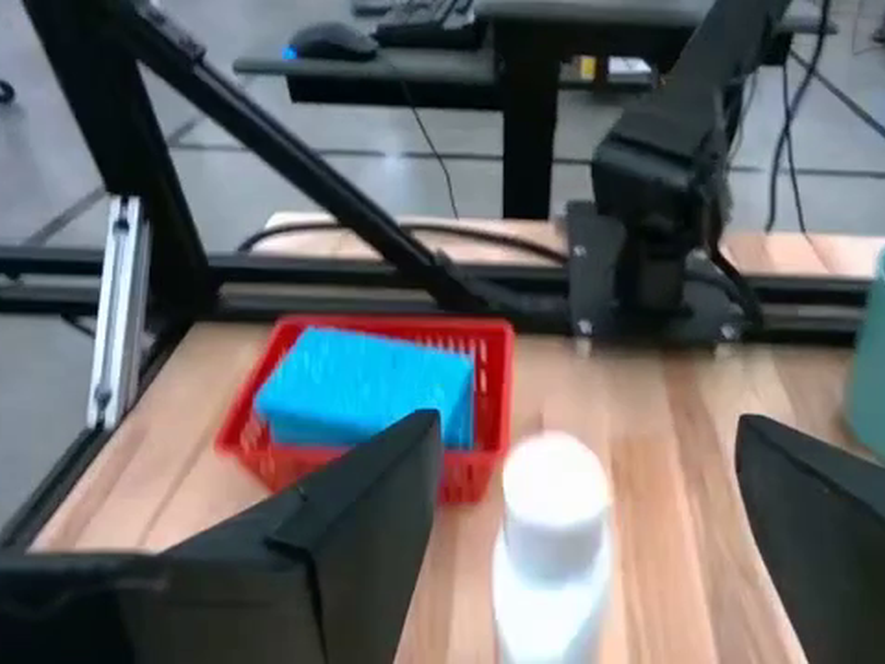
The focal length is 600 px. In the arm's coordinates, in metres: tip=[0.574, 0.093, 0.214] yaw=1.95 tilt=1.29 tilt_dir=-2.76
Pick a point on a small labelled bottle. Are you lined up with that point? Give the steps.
Small labelled bottle: pixel (552, 556)
Where the gripper would land, going straight down: (570, 634)
Offset right in the image ≈ -0.005 m
Offset up in the image ≈ 0.009 m
Image right, in the arm's axes = (cos(yaw), sin(yaw)) = (cos(1.95), sin(1.95)) = (-0.370, 0.929)
Image up, in the arm's axes = (-sin(yaw), cos(yaw)) = (-0.929, -0.370)
Move = offset right · image right + offset up · image up = -0.005 · (-0.370, 0.929) + 0.009 · (-0.929, -0.370) = (-0.007, -0.008) m
New position = tip + move = (0.574, 0.093) + (-0.007, -0.008) = (0.567, 0.085) m
Distance to move = √((-0.007)² + (-0.008)²) = 0.011 m
Lined up (within 0.02 m)? 0.011 < 0.02, so yes
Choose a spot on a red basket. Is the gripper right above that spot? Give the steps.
Red basket: pixel (281, 463)
Where the gripper would land, going straight down: (570, 634)
Offset right in the image ≈ -0.144 m
Offset up in the image ≈ 0.139 m
Image right, in the arm's axes = (cos(yaw), sin(yaw)) = (cos(1.95), sin(1.95)) = (-0.370, 0.929)
Image up, in the arm's axes = (-sin(yaw), cos(yaw)) = (-0.929, -0.370)
Move = offset right · image right + offset up · image up = -0.144 · (-0.370, 0.929) + 0.139 · (-0.929, -0.370) = (-0.076, -0.185) m
New position = tip + move = (0.574, 0.093) + (-0.076, -0.185) = (0.498, -0.092) m
Distance to move = √((-0.076)² + (-0.185)²) = 0.200 m
Lined up (within 0.02 m)? 0.200 ≥ 0.02, so no
